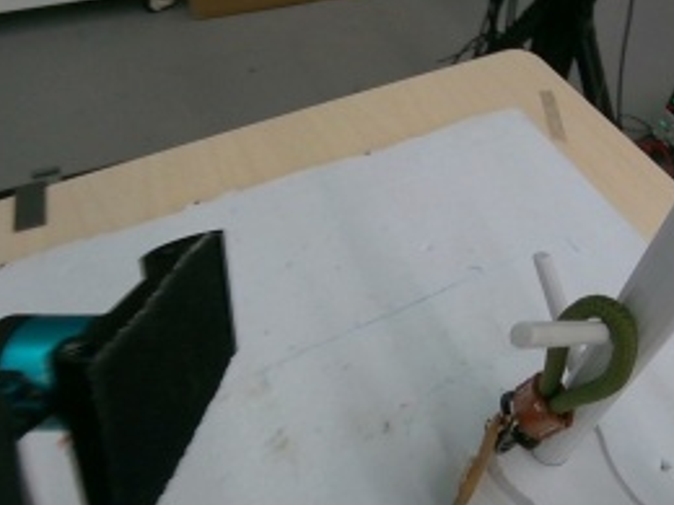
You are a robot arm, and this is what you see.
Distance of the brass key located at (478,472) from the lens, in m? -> 0.250 m
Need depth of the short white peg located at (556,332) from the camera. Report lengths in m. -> 0.145 m
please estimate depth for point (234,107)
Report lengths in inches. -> 58.7 in
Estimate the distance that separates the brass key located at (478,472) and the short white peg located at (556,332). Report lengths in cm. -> 13.1 cm
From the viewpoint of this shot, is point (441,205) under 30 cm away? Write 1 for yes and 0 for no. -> 0
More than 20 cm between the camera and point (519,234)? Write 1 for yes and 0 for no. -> 1
